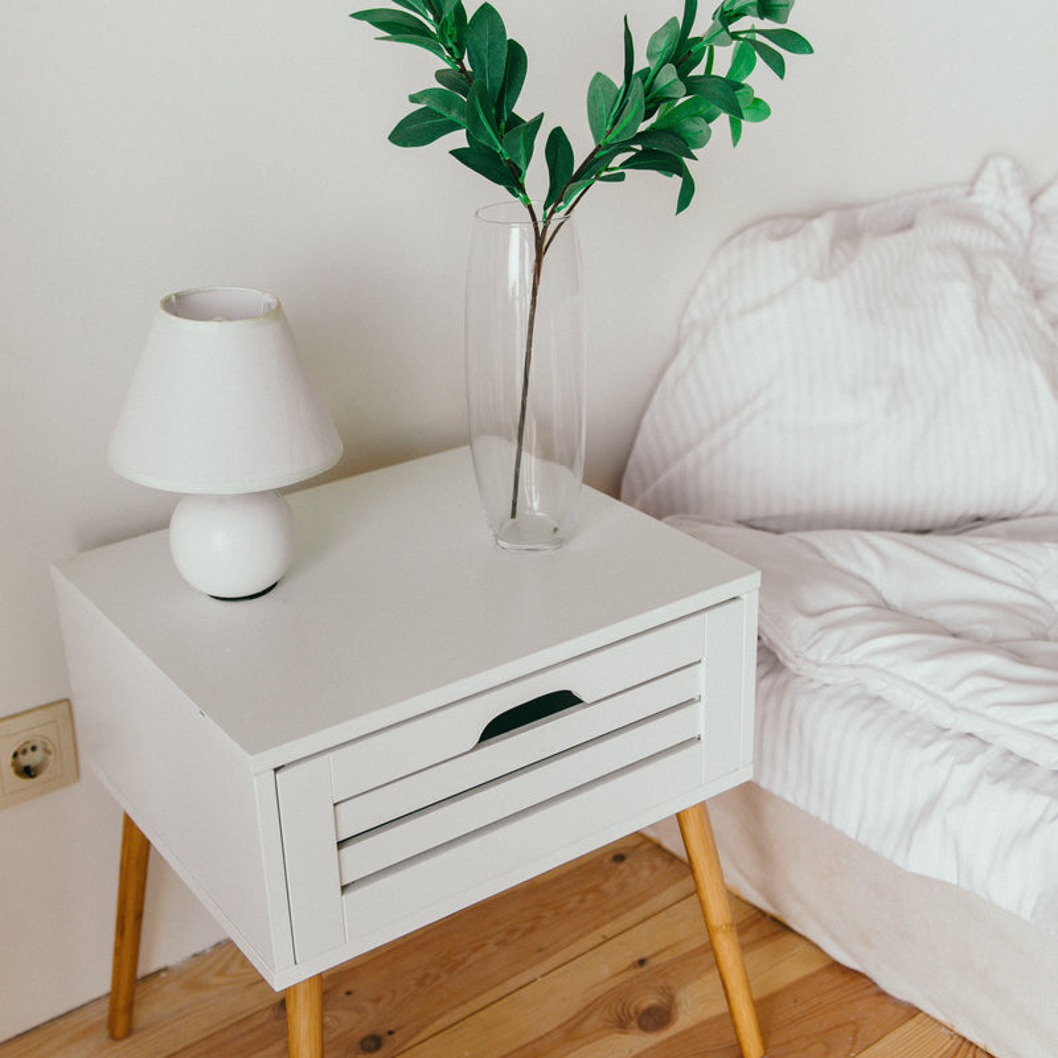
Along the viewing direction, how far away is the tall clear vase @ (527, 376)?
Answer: The tall clear vase @ (527, 376) sits about 5.3ft away.
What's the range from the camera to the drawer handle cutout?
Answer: It's roughly 5.2ft from the lens.
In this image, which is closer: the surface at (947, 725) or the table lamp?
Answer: Pretty sure it's the table lamp.
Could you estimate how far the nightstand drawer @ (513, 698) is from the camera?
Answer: That's 5.0ft.
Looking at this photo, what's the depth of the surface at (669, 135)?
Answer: Roughly 5.2ft.
